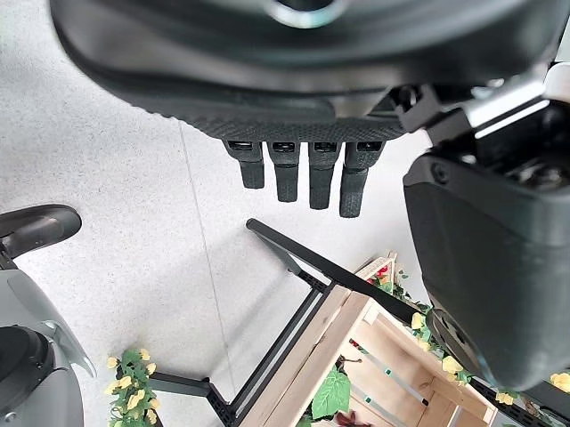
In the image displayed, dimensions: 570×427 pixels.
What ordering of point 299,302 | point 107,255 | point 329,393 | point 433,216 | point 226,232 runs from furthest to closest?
point 299,302, point 226,232, point 107,255, point 329,393, point 433,216

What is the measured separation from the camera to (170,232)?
59.0 cm

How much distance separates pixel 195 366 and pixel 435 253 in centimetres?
83.6

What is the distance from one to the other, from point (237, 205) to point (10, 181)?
0.402 m

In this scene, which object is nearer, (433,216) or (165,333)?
(433,216)

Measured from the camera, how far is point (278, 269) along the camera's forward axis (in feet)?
2.885

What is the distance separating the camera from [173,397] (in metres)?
0.720

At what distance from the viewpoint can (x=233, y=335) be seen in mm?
819

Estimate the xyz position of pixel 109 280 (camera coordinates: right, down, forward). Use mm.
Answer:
(-377, 117, 534)

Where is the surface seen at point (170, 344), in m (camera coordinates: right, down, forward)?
(-0.317, 0.304, 0.662)

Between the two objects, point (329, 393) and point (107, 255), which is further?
point (107, 255)

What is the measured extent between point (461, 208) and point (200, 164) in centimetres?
60.3

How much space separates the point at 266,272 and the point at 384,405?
0.456 m

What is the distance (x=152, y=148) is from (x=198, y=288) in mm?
349

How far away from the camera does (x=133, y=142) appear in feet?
1.634

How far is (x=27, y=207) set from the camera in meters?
0.428

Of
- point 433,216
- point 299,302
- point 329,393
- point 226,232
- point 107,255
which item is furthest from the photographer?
point 299,302

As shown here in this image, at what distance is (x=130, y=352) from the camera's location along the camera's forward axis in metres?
0.593

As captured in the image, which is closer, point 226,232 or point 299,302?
point 226,232

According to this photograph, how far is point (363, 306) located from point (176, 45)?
434 millimetres

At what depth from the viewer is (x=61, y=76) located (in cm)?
40.9

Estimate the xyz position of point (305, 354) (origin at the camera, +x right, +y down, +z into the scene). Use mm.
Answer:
(10, 222, 448)

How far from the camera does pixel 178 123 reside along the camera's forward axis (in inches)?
21.15
